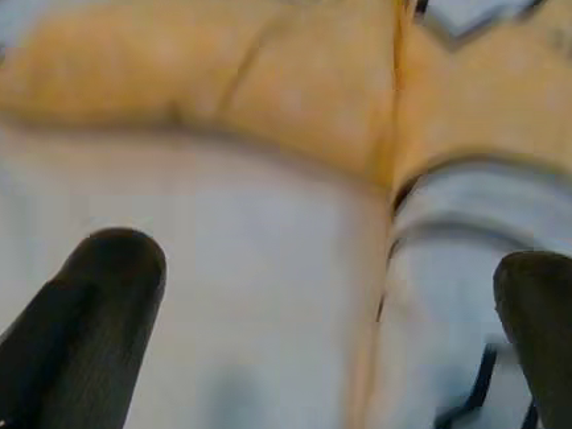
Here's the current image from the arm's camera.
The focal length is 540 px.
1. Less than 50 centimetres from the camera: is that where the point at [466, 141] is? Write 1 for yes and 0 for no.
1
2. Less than 40 centimetres from the camera: is that where the point at [250, 337] is? Write 1 for yes and 0 for no.
1
3. Less than 10 centimetres from the camera: is that where the point at [217, 357] is? Write 1 for yes and 0 for no.
0
4. Less than 30 centimetres from the camera: is that where the point at [264, 379] is? Write 1 for yes and 0 for no.
1
5. Less than 40 centimetres from the camera: is that where the point at [419, 277] is? Write 1 for yes and 0 for no.
1
6. Less than 38 centimetres from the camera: is that where the point at [420, 397] is? Write 1 for yes and 0 for no.
1
7. Does the point at [406, 197] lie beyond 60 centimetres of the camera? Write 1 for yes and 0 for no.
0
